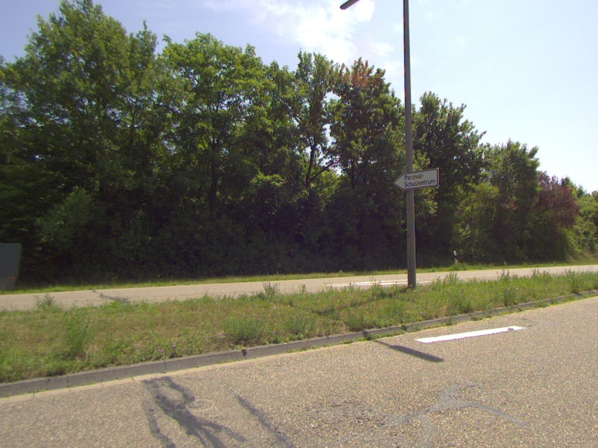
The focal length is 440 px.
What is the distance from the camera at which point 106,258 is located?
20727mm

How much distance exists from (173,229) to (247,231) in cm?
454

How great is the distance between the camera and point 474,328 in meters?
7.07

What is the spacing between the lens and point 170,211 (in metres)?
24.5

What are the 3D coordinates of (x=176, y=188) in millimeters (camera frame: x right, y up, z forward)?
(-6802, 1923, 24705)

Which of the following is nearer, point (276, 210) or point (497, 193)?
point (276, 210)

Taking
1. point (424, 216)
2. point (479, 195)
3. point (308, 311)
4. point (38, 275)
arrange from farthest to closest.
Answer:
point (479, 195)
point (424, 216)
point (38, 275)
point (308, 311)

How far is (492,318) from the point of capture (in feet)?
26.1

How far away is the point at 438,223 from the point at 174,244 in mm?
21728

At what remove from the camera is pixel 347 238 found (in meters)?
28.7

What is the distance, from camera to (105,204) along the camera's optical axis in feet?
72.8

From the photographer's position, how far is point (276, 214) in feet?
87.9

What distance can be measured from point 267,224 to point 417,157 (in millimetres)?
12143

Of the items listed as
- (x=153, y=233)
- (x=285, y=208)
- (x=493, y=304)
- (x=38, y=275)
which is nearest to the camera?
(x=493, y=304)

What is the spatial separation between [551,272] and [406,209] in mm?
12867

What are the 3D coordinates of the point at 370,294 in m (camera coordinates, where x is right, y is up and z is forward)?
(1.63, -1.54, 9.82)

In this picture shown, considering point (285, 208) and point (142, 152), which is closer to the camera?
point (142, 152)

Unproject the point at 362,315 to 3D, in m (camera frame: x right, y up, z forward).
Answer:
(1.04, -1.45, 7.07)

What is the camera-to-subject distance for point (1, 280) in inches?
584

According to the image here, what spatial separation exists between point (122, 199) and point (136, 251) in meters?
2.96

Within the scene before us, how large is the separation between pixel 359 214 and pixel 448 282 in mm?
18369

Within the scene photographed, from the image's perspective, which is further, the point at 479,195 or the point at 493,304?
the point at 479,195

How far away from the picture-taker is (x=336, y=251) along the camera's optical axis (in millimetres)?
27505
